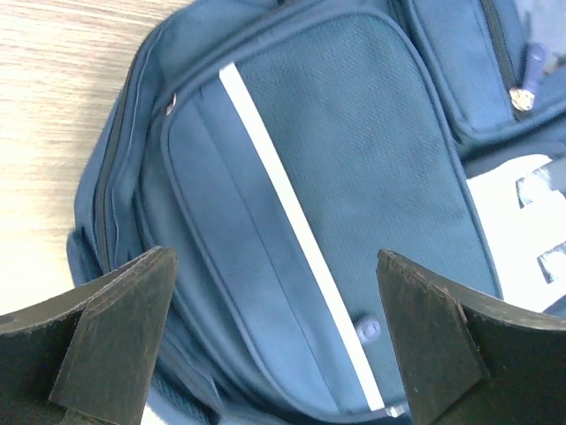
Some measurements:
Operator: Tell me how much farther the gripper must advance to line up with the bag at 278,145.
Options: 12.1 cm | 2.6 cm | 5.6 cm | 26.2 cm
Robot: 5.6 cm
